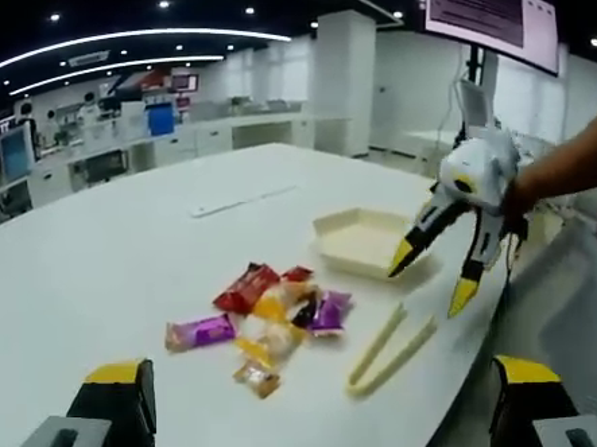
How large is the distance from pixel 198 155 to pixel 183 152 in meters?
0.152

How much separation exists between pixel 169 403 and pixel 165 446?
0.158ft

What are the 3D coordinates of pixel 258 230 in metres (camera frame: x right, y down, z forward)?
(-0.078, 0.014, 0.545)

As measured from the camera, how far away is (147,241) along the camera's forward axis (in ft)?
1.659

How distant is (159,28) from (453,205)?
5746mm

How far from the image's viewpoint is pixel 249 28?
4.851m

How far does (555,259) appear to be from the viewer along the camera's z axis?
0.953 feet

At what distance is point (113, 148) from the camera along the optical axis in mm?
1936

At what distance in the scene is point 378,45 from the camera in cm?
438.0

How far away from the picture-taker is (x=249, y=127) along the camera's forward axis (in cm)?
351.1

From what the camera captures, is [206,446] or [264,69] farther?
[264,69]

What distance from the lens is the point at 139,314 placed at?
32.4 cm

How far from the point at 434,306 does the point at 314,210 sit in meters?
0.360

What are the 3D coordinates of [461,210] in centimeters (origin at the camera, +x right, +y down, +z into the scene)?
(19.5, -1.8, 30.2)

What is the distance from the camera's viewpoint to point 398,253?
1.050 ft

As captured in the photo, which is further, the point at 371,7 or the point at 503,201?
the point at 371,7

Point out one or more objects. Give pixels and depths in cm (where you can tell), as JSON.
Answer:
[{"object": "white bench", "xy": [68, 272]}, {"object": "cream container", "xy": [357, 243], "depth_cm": 49.3}]

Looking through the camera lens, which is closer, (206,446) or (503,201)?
(206,446)
